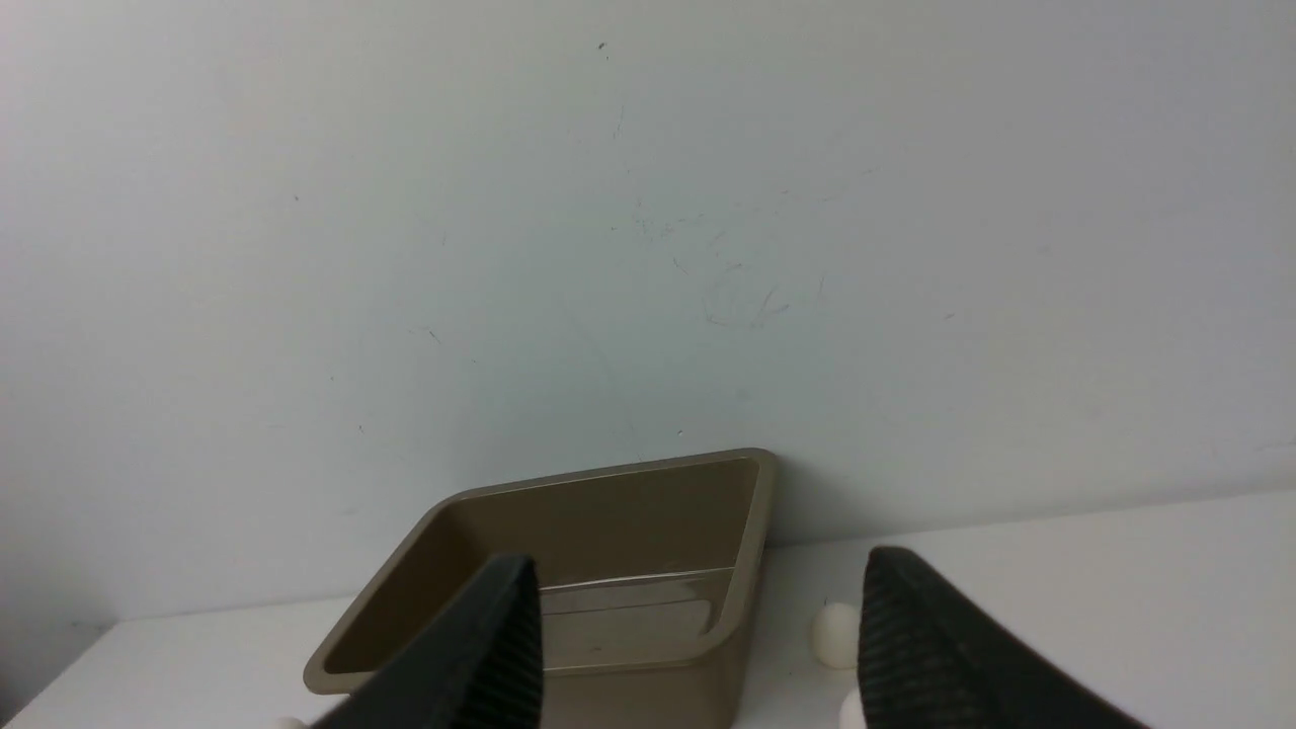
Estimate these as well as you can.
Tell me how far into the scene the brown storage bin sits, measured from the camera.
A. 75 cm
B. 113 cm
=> A.
